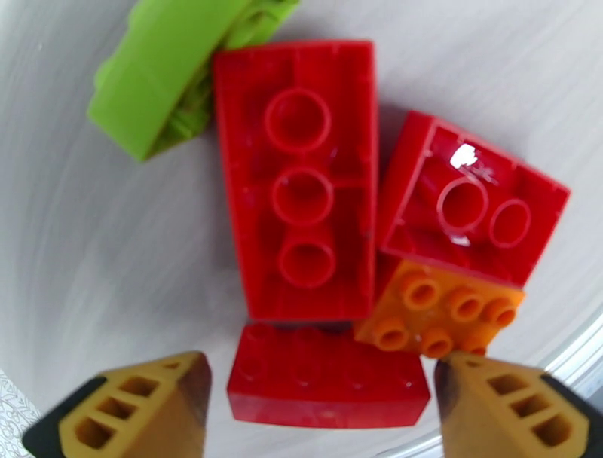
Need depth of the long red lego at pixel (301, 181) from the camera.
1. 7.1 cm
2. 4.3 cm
1
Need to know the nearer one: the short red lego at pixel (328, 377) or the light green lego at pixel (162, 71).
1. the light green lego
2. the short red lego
1
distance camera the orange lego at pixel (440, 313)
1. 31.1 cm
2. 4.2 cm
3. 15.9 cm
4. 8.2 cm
4
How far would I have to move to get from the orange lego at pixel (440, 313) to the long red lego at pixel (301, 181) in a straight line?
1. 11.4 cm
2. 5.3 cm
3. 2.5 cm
2
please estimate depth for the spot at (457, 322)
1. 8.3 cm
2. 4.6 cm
1
